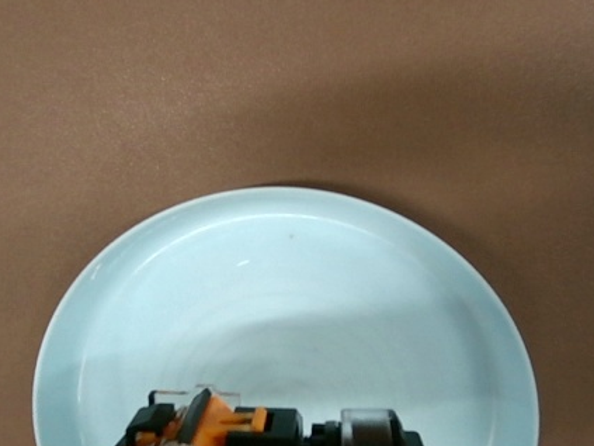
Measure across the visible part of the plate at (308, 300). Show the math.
Real span ≈ 16.9 cm
Opposite edges: (48, 327), (528, 363)
Span in pixels = √((528 - 48)² + (363 - 327)²) = 481 px
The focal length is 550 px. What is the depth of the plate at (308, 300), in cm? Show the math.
Depth = focal length · real span / span in pixels = 550 · 16.9 / 481 = 19.3 cm
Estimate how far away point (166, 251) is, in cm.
19.7
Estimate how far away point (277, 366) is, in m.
0.209
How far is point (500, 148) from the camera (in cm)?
18.9
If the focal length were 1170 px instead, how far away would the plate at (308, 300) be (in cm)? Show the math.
Depth = focal length · real span / span in pixels = 1170 · 16.9 / 481 = 41.1 cm
